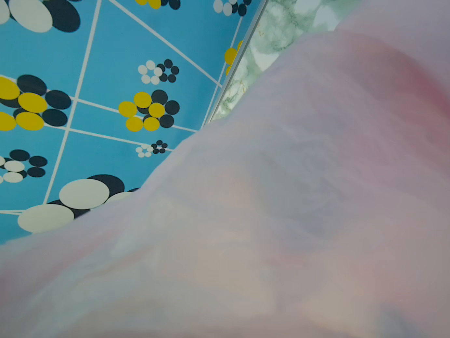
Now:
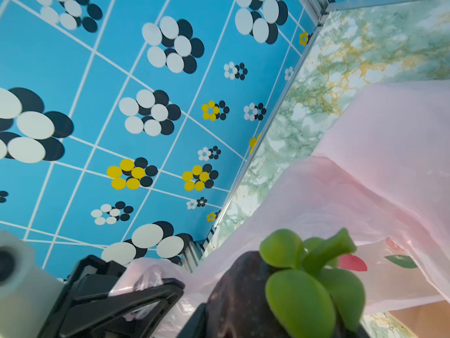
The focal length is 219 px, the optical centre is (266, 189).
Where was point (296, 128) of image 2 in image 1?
[301, 29]
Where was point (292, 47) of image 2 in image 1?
out of view
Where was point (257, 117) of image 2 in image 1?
[236, 9]
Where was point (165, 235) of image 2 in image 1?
[113, 192]
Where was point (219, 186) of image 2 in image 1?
[183, 125]
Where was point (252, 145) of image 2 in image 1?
[230, 62]
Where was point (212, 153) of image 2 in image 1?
[164, 72]
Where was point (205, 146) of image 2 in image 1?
[151, 59]
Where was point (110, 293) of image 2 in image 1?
out of view
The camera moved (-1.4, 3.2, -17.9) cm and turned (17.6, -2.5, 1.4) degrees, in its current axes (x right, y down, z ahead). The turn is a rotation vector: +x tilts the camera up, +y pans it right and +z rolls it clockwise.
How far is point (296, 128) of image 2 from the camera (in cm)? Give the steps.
Match in image 1: (301, 29)
Lens distortion: small, but non-square pixels can throw off triangulation
Estimated depth: about 50.5 cm
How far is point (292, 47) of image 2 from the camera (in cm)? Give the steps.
Match in image 1: out of view, so can't triangulate
Estimated depth: about 60.5 cm
